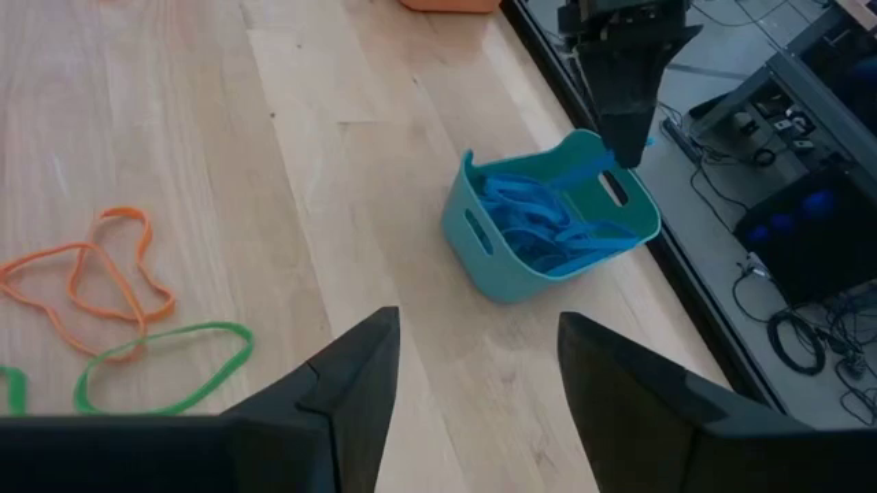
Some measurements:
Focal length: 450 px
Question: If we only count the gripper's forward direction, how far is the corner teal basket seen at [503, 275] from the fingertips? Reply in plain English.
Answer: Measured along the approach axis, the fingertips are short of the corner teal basket seen at [503, 275] by 15.5 centimeters.

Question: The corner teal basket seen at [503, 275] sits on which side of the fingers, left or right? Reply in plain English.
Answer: To line up with the corner teal basket seen at [503, 275], the gripper must shift right.

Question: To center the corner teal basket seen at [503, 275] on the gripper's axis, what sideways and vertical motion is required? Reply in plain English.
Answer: The in-plane displacement from the gripper axis to the corner teal basket seen at [503, 275] amounts to 2.7 centimeters right and 5.7 centimeters down.

